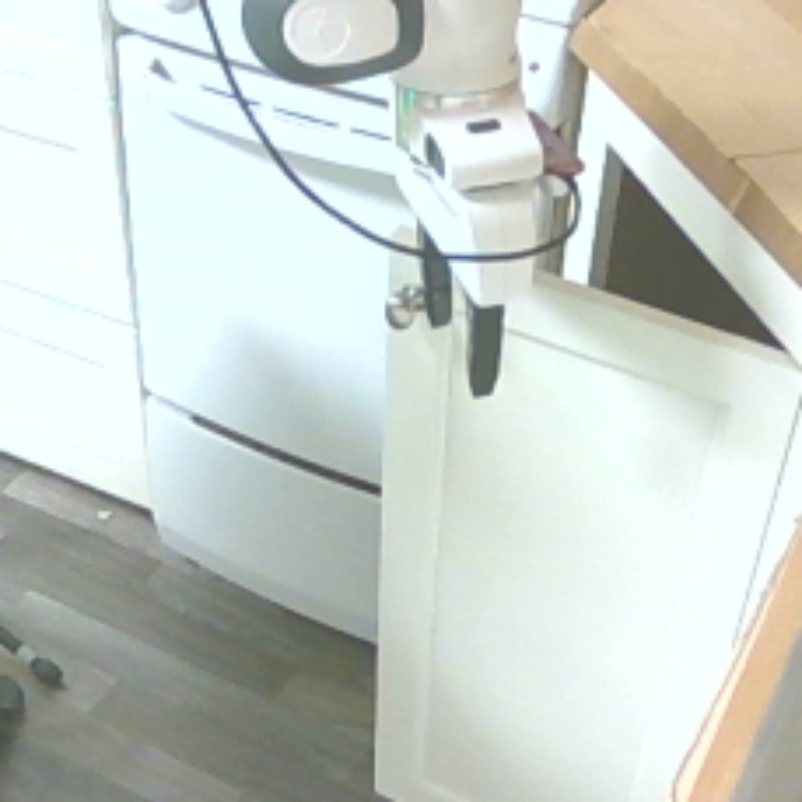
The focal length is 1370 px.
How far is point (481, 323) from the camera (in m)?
0.941
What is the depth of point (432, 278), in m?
1.025
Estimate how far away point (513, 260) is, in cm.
87.0
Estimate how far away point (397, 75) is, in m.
0.890
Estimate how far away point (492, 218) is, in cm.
85.5
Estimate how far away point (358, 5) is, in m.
0.808
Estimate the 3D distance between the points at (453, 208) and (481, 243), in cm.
6.0
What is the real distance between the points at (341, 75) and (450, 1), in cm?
7.9
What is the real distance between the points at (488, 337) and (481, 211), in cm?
12.4
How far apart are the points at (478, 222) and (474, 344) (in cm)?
12.3
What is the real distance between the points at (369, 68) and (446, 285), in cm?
23.7
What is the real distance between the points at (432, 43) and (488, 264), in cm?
14.0
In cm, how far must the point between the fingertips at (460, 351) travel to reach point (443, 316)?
4.1
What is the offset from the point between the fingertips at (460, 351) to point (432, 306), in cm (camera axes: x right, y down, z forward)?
-2.0, -3.5, 2.0
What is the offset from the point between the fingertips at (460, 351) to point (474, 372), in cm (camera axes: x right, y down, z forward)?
0.8, 1.6, -4.8
